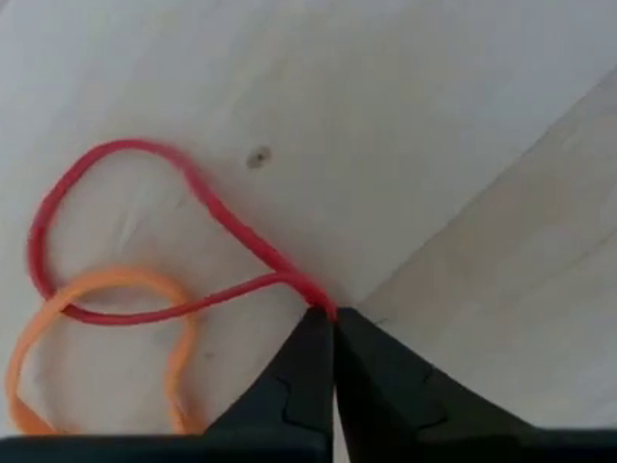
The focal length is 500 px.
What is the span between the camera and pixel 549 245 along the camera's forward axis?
4.23 inches

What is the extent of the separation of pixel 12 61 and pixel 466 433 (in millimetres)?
105

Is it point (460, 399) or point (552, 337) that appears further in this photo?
point (552, 337)

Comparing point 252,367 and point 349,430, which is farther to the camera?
point 252,367

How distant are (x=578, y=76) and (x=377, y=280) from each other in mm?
56

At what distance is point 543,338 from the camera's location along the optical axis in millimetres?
114

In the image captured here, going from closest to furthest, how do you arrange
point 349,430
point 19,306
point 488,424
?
point 488,424 < point 349,430 < point 19,306

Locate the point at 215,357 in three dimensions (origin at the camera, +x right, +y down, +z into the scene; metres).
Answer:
(-0.022, 0.030, 0.114)

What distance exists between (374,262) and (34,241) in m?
0.08

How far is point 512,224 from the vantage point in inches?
4.18

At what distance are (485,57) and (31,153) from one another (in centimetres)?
9.4

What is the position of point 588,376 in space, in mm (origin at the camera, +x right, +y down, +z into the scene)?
(65, 34, 117)

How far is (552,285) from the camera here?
11.0cm

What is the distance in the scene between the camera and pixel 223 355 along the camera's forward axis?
11.4cm

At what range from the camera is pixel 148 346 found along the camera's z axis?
113 millimetres

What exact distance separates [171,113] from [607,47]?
0.09 m

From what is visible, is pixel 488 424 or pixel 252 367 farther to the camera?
pixel 252 367

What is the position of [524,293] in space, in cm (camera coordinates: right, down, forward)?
(4.7, 1.4, 11.1)

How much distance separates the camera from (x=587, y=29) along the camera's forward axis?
0.10 meters

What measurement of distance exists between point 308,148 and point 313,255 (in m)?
0.02

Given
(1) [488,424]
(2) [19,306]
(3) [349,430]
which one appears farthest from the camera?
(2) [19,306]

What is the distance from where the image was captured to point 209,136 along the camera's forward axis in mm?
101

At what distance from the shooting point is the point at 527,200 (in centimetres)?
10.4
